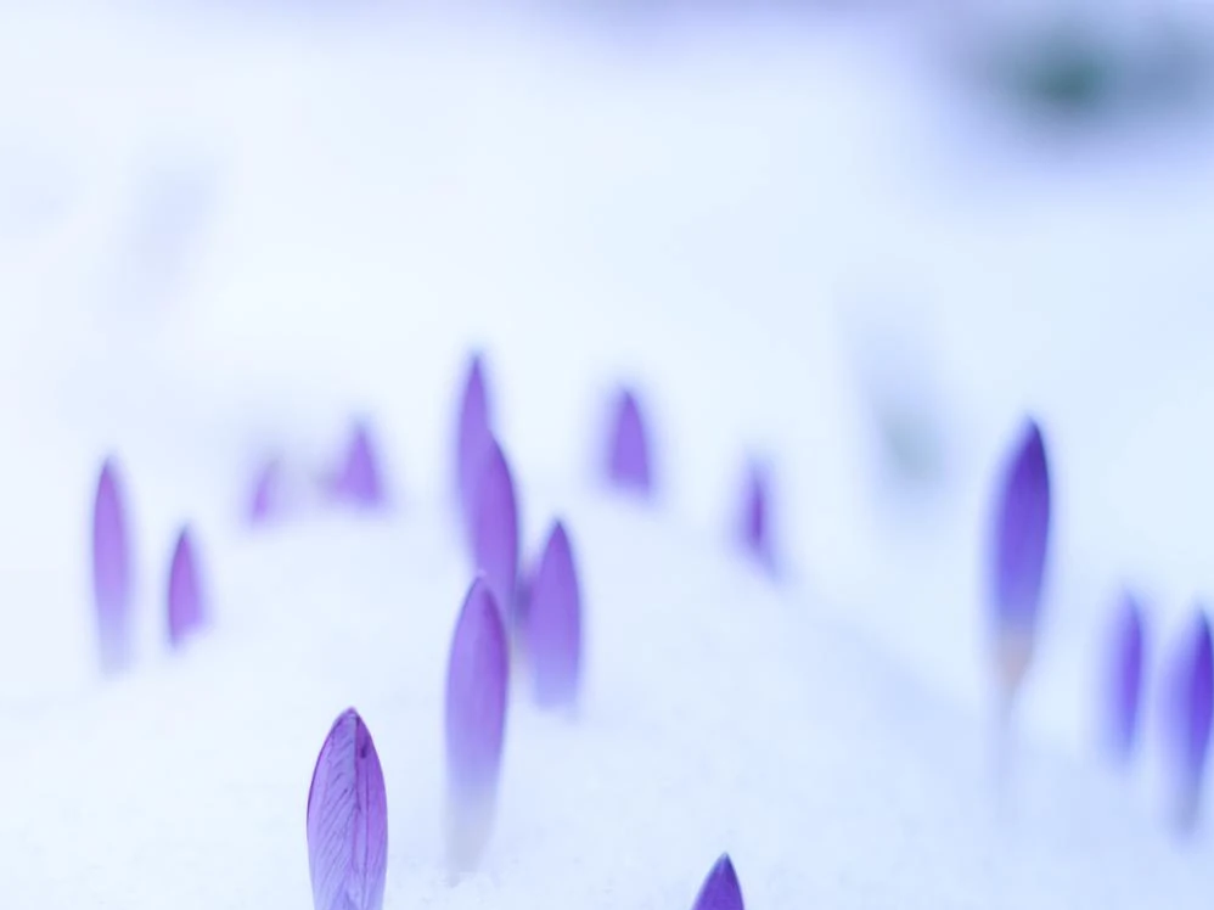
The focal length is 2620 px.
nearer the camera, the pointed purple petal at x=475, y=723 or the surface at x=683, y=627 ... pointed purple petal at x=475, y=723
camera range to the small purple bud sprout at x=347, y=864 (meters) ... 0.397
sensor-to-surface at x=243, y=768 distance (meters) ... 0.468
